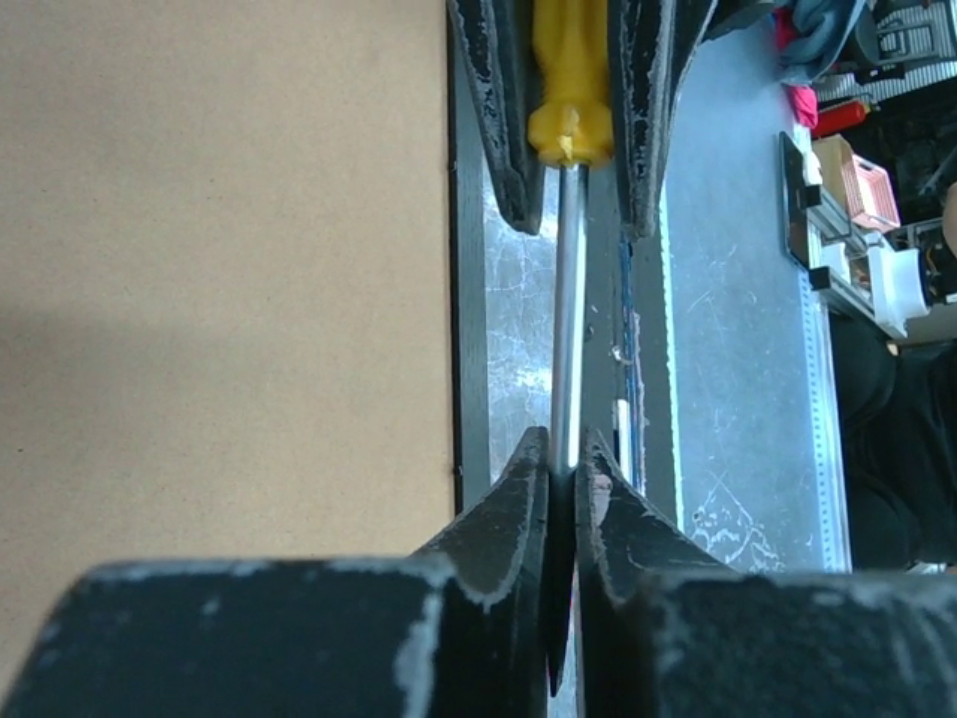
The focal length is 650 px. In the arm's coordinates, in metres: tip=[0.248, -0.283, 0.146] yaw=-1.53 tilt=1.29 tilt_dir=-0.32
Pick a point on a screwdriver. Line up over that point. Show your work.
Screwdriver: at (571, 120)
Spot straight below the gripper: (295, 467)
Offset right in the image ≈ -0.043 m (measured parallel to the ground, though from here the point appears right of the landing spot)
Offset up in the image ≈ 0.046 m
Image right, in the arm's axes = (cos(yaw), sin(yaw)) = (cos(-1.53), sin(-1.53)) = (0.041, -0.999)
Image up, in the arm's axes = (-sin(yaw), cos(yaw)) = (0.999, 0.041)
Move = offset right × image right + offset up × image up = -0.043 × (0.041, -0.999) + 0.046 × (0.999, 0.041) = (0.044, 0.045) m
Target = tip + move = (0.248, -0.283) + (0.044, 0.045) = (0.292, -0.238) m
Length of the move = √(0.044² + 0.045²) = 0.063 m
Lined up to begin with (within 0.02 m)? 0.063 ≥ 0.02, so no
